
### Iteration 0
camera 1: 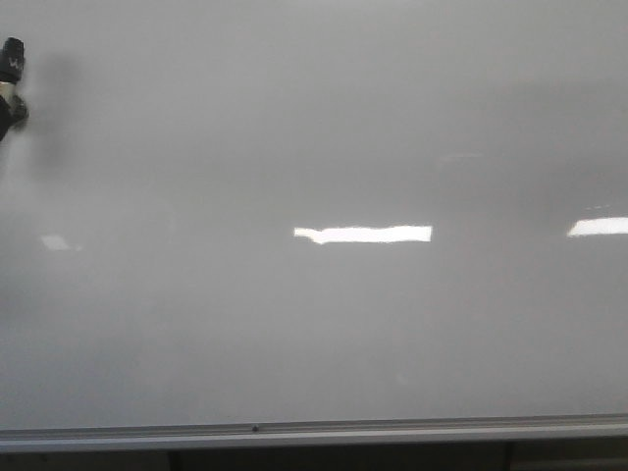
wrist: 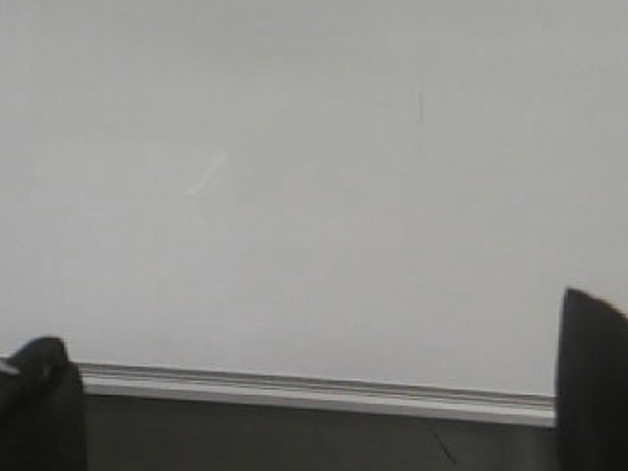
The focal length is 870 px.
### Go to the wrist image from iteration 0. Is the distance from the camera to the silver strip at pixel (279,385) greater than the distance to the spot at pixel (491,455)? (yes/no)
no


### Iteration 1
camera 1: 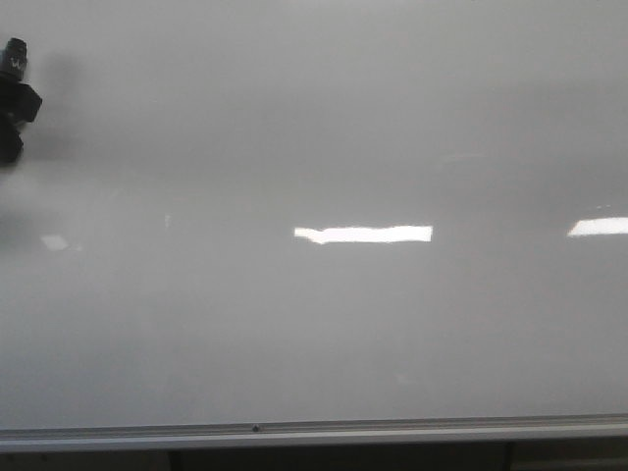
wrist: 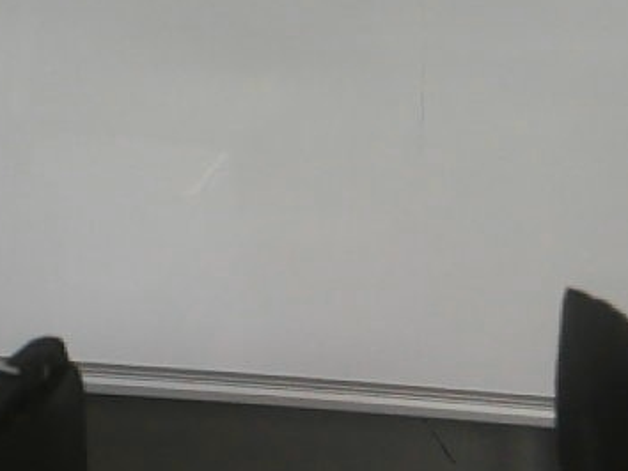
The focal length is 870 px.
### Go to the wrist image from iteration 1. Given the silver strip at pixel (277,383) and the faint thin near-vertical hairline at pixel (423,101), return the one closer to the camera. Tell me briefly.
It's the faint thin near-vertical hairline.

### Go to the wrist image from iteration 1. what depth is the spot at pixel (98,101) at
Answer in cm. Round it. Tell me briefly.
It's about 35 cm away.

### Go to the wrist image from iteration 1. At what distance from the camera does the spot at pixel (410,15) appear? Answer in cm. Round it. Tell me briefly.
Its depth is about 32 cm.

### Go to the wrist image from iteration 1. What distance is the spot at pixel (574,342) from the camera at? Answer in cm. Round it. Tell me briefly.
It's about 11 cm away.

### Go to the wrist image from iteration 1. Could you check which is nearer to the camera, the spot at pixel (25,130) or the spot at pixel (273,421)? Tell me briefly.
Going with the spot at pixel (25,130).

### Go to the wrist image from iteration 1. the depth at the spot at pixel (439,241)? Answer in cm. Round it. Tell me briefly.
It's 38 cm away.

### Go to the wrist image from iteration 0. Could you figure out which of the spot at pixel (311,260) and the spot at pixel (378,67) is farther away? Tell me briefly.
It's the spot at pixel (311,260).

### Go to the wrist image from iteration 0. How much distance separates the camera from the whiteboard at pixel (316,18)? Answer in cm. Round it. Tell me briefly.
32 cm or so.

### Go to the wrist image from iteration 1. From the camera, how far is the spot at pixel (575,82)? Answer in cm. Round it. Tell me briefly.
Depth: 34 cm.

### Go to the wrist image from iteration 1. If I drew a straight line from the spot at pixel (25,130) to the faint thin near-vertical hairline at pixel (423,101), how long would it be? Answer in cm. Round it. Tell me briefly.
Looks like 16 cm.

